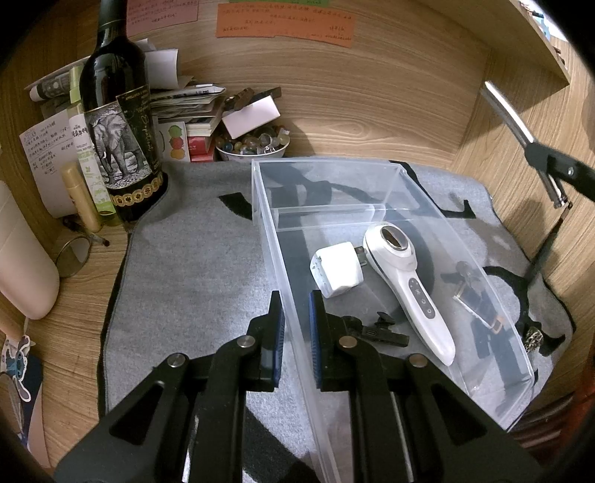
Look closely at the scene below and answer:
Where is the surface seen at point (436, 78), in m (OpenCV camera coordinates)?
(0.266, -0.309, 0.290)

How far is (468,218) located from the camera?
31.0 cm

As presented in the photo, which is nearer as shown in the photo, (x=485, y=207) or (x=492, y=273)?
(x=492, y=273)

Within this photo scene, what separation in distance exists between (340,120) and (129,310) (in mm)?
404

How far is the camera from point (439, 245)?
0.591 ft

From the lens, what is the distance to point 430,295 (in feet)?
0.644

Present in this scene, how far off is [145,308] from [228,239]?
10.7 centimetres

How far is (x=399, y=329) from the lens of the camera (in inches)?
6.89

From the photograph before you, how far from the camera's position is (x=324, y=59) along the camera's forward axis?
0.885 ft

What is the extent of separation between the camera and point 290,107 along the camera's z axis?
0.325 m

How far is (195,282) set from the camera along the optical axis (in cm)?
18.6

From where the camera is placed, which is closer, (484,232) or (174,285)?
(174,285)

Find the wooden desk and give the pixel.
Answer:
[74,334]

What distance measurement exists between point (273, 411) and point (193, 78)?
411 millimetres

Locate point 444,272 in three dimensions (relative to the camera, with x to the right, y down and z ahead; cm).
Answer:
(13.6, 2.9, 17.8)

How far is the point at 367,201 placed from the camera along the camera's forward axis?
254 mm

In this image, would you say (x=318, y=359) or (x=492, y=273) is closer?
(x=318, y=359)

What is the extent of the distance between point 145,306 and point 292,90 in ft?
1.149
